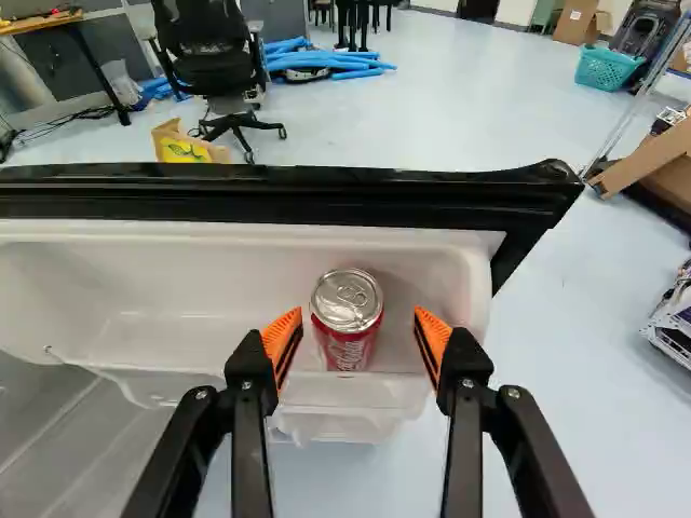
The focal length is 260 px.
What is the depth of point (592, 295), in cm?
107.7
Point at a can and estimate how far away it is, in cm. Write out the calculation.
Location: (347, 302)
Opposite edges: (312, 319), (381, 319)
Span in pixels = 381 − 312 = 69 px
Physical span ≈ 4.8 cm
Depth = focal length × physical span / span in pixels = 260 × 4.8 / 69 = 18.1 cm
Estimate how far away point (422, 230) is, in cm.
17.6
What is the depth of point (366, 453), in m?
0.710
